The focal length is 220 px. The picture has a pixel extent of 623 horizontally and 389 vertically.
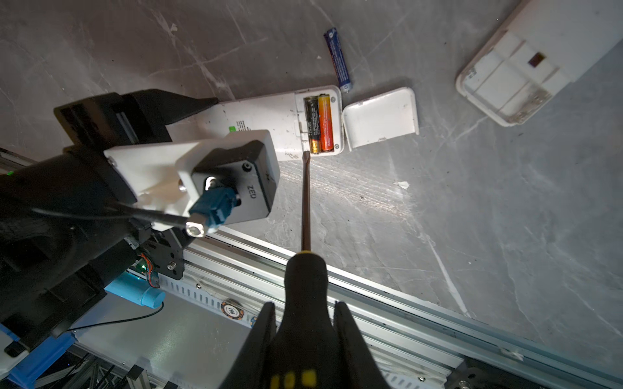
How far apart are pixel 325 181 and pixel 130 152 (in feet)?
0.513

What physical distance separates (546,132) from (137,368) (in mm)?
905

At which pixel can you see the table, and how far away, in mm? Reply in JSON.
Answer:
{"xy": [471, 218], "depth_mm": 201}

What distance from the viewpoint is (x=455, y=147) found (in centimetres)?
18.0

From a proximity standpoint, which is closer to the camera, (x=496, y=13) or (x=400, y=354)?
(x=496, y=13)

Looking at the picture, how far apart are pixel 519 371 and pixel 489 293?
13.5 centimetres

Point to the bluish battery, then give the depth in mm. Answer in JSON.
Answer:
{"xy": [337, 60], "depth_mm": 172}

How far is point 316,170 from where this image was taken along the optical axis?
22.1 centimetres

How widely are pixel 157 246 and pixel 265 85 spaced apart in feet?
0.939

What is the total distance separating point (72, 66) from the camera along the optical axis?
24.5 centimetres

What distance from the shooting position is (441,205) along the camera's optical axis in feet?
0.665

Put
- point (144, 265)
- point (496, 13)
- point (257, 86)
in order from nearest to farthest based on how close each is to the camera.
point (496, 13)
point (257, 86)
point (144, 265)

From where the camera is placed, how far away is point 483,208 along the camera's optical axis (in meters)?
0.194

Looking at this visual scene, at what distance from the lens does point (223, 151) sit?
0.368 ft

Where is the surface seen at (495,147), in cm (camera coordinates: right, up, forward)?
(15.2, 3.0, 17.3)

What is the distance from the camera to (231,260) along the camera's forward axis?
1.034ft

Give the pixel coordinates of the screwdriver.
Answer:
(306, 216)

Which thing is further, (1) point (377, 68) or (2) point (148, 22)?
(2) point (148, 22)

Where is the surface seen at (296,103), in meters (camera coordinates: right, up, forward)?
(-0.007, 0.068, 0.187)

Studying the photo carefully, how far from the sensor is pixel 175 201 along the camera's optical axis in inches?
4.38

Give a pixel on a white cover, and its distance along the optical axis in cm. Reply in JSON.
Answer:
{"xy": [381, 115], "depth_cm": 18.0}
